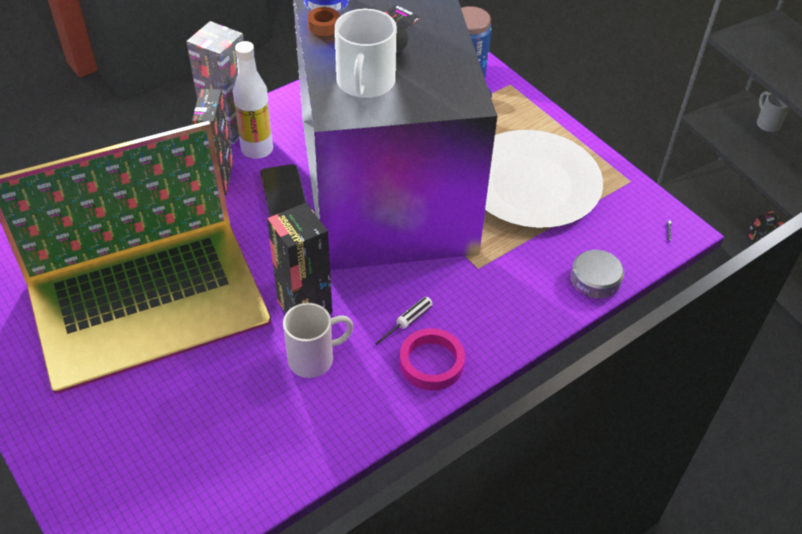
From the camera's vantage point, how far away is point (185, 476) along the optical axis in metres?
1.34

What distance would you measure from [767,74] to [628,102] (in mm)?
867

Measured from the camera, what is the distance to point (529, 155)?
1.77 m

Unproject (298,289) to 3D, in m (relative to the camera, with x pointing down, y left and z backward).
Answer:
(0.034, 0.156, -1.436)

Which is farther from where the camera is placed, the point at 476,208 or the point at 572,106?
the point at 572,106

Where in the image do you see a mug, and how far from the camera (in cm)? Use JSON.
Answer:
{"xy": [365, 61], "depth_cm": 135.1}

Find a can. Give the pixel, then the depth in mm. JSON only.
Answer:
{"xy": [596, 274], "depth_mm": 1552}

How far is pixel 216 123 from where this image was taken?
1.59 meters

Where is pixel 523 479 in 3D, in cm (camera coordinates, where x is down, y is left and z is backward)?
(31.8, -18.3, -141.1)

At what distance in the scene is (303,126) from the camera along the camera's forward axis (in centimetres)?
181.1

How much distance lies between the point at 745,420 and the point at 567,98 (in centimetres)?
135.3

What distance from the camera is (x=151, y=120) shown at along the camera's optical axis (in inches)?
127.13

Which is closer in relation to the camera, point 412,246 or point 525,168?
point 412,246

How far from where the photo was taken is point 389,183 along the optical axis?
1.45 m

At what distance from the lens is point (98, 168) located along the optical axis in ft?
4.78

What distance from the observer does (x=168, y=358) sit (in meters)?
1.47

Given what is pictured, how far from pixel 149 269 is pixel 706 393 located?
1.04 meters

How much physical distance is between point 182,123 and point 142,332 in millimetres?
1872

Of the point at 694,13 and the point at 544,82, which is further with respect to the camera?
the point at 694,13
